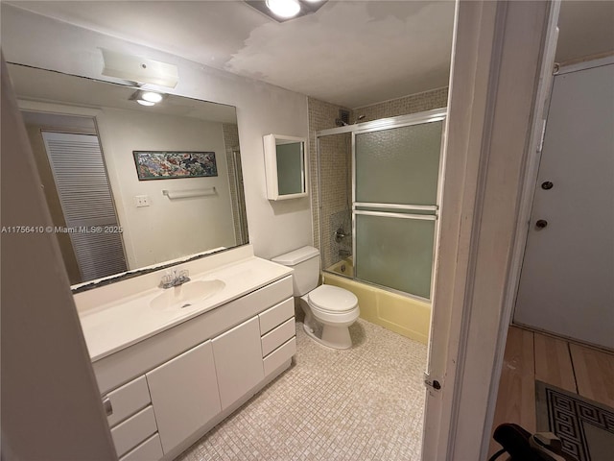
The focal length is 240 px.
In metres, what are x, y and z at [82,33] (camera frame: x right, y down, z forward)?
(-1.06, -0.93, 1.14)

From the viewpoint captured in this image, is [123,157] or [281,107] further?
[281,107]

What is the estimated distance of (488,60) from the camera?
40 centimetres

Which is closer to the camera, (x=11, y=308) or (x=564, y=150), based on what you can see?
(x=11, y=308)

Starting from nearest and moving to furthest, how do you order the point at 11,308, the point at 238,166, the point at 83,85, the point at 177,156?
the point at 11,308, the point at 83,85, the point at 177,156, the point at 238,166

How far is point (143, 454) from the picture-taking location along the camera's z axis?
3.65 feet

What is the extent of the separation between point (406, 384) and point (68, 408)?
6.12 ft

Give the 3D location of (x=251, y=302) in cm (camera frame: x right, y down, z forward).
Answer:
(-33, 43, 146)

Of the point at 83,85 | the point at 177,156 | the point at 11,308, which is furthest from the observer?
the point at 177,156

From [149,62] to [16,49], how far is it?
1.60 ft

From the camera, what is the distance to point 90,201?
1227 mm

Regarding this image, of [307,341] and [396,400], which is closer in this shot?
[396,400]

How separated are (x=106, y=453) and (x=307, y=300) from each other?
1.81m

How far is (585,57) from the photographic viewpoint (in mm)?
1653

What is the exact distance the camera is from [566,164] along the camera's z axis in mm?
1761

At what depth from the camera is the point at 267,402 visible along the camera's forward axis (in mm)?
1569

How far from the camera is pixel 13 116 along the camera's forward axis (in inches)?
9.7

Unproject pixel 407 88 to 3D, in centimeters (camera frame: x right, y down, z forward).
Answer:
(88, -125, 214)

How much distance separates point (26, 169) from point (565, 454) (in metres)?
1.12

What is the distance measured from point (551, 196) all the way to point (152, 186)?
282 cm

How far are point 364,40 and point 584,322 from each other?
2.54 metres

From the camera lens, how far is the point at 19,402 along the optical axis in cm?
26

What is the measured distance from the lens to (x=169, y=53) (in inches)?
55.8
